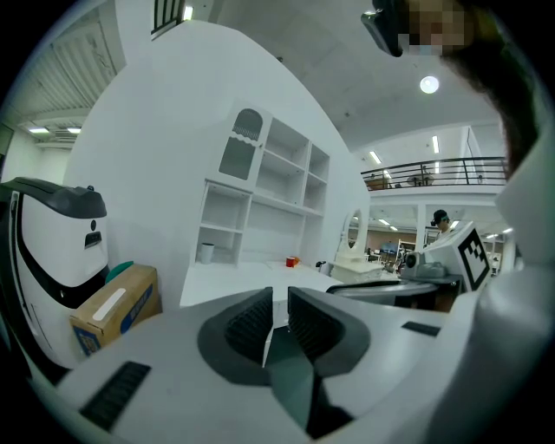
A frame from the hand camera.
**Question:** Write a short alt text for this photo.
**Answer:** A fisheye view past a dark gripper towards a white shelving unit in a bright indoor space with a railed upper level.

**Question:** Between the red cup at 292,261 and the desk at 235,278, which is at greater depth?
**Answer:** red cup

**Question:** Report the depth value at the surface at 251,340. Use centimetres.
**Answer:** 7.2

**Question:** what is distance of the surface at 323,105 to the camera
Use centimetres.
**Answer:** 375.3

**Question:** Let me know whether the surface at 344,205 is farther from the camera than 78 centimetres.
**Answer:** yep

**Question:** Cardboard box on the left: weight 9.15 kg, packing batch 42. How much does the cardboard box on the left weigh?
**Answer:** The cardboard box on the left weighs 9.15 kg.

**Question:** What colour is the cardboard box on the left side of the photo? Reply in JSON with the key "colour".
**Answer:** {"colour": "brown"}

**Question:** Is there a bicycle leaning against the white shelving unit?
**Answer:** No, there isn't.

